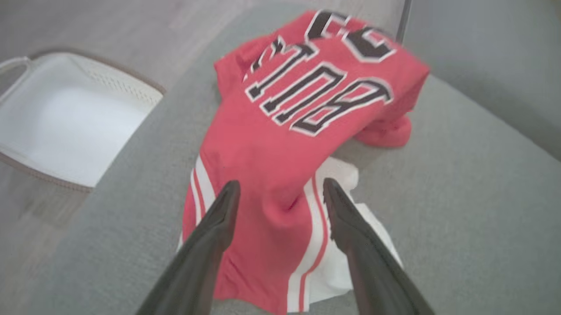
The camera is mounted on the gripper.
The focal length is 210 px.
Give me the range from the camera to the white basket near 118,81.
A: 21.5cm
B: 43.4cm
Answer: B
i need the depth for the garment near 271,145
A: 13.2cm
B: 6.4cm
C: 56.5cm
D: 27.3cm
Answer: A
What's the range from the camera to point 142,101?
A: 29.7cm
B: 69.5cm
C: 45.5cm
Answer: C
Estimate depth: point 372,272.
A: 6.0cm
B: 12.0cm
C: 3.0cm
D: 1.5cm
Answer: A
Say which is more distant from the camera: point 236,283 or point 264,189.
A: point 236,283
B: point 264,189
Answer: A
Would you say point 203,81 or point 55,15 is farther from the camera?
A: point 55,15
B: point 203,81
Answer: A
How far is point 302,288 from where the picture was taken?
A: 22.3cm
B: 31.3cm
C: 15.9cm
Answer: C
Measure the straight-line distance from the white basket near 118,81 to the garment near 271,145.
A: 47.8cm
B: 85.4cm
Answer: A
